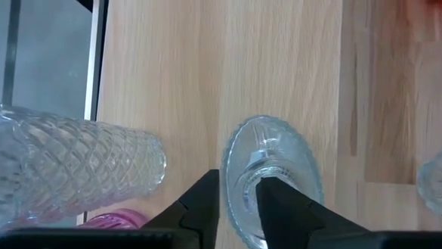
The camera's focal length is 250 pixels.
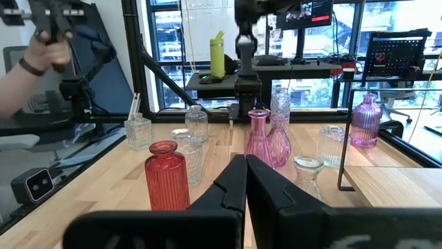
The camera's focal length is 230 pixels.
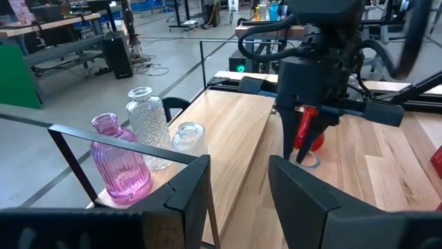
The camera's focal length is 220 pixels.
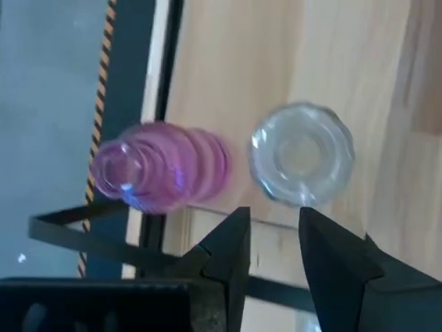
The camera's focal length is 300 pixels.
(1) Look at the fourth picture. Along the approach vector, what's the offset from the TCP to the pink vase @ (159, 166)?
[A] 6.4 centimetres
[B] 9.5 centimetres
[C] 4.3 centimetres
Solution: [A]
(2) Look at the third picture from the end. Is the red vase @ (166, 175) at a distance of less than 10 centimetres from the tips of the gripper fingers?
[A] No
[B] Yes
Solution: [A]
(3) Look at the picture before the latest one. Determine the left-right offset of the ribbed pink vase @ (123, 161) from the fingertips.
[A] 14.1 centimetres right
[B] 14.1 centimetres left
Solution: [B]
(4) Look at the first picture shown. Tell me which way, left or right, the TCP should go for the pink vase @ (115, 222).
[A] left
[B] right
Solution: [A]
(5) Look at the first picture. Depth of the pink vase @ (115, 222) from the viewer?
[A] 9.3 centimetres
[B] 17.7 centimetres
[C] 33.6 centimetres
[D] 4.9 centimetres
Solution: [B]
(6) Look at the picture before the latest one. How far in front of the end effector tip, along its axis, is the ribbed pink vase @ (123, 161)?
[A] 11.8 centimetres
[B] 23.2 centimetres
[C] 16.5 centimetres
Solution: [C]
